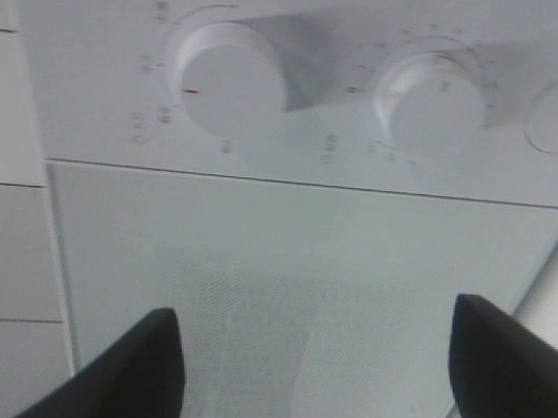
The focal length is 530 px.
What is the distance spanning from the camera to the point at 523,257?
0.254m

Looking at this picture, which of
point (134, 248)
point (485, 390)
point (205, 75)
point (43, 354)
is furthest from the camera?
point (43, 354)

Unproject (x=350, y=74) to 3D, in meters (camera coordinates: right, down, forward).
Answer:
(0.026, -0.048, 0.190)

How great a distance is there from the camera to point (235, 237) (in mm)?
230

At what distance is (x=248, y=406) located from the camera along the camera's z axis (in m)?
0.330

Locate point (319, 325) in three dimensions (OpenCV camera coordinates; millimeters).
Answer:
(21, 59, 271)

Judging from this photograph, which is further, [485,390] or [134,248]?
[134,248]

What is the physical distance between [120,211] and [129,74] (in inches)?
2.38

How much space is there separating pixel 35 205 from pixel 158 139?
27.4 centimetres

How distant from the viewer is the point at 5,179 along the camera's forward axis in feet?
1.357

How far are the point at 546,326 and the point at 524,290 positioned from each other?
23mm

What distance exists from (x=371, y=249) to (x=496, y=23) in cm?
10.6

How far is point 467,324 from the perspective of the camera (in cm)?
11.2

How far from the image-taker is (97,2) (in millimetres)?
169

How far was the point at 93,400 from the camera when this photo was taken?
0.075 meters

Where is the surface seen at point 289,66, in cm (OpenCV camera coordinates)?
(0.4, -5.0, 18.6)

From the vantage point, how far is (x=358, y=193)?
22.2cm

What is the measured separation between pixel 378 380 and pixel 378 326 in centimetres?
5.7

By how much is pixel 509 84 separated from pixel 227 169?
11.2cm

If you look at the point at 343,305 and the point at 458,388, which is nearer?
the point at 458,388

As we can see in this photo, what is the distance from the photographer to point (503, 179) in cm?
22.5

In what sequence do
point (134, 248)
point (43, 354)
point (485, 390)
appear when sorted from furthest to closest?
point (43, 354) > point (134, 248) > point (485, 390)

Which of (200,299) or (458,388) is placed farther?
(200,299)
